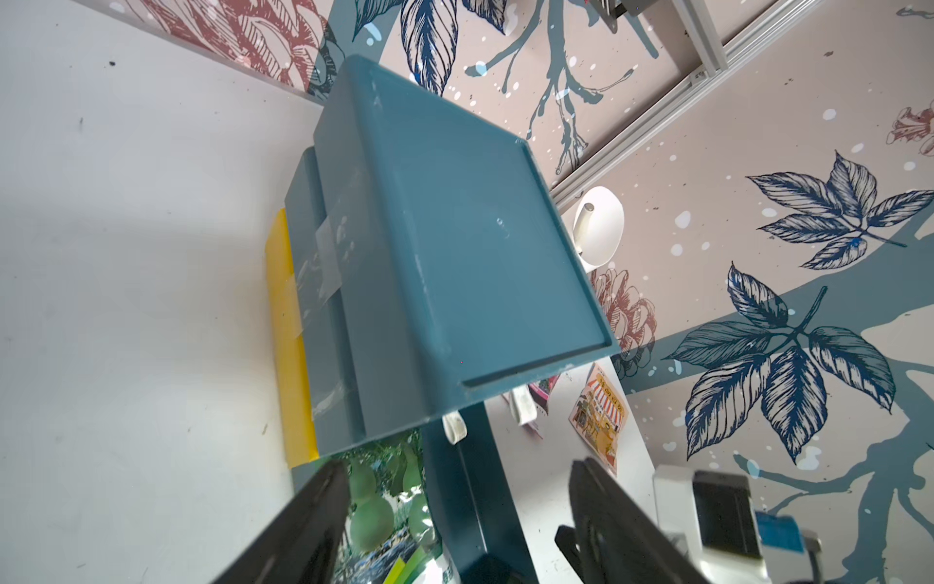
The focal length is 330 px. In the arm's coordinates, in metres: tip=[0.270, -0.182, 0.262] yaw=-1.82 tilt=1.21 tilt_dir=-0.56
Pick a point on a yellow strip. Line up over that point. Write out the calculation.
Yellow strip: pixel (280, 272)
Spot straight below the gripper: (260, 516)
Offset right in the image ~ -0.050 m (measured parallel to the ground, though from here the point appears right of the landing spot)
Offset up in the image ~ 0.164 m
Image right, in the arm's axes = (cos(yaw), sin(yaw)) = (cos(-1.82), sin(-1.82)) = (-0.247, -0.969)
Image up, in the arm's axes = (-sin(yaw), cos(yaw)) = (0.969, -0.247)
Move = offset right * image right + offset up * image up = -0.050 * (-0.247, -0.969) + 0.164 * (0.969, -0.247) = (0.171, 0.008) m
Target = tip + move = (0.270, -0.182) + (0.171, 0.008) = (0.441, -0.174) m
Length of the move = sqrt(0.171**2 + 0.008**2) = 0.171 m
Lined up to begin with (within 0.02 m)? 0.171 >= 0.02, so no
